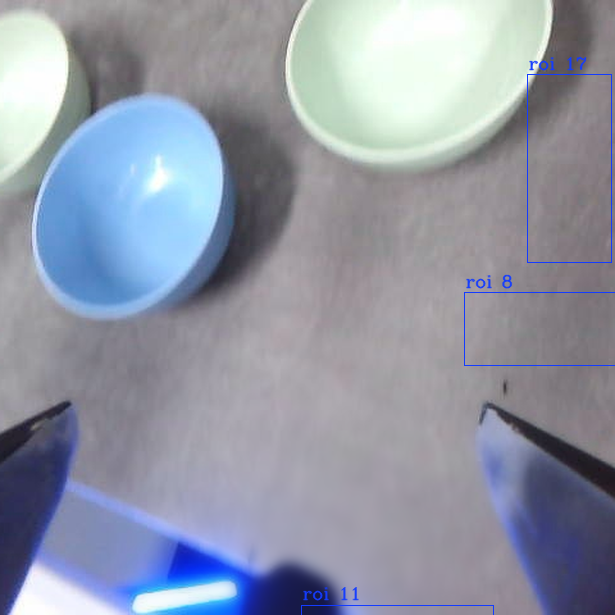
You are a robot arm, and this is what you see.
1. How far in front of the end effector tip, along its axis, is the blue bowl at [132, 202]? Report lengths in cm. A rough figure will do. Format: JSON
{"estimate_cm": 29}
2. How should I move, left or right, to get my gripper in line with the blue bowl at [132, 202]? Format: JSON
{"estimate": "left"}
